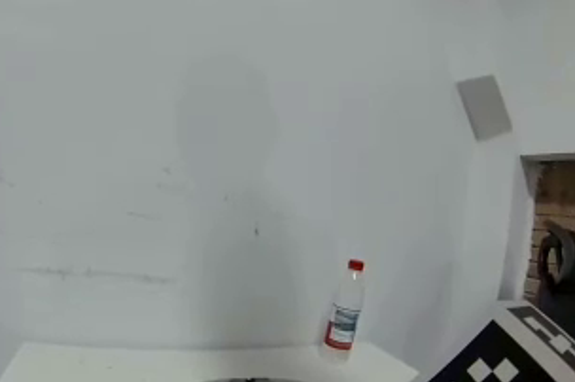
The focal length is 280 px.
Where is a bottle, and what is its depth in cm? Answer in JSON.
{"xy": [350, 297], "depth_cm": 59.1}
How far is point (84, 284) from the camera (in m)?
0.487
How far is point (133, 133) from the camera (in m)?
0.500
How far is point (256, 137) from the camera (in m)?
0.590
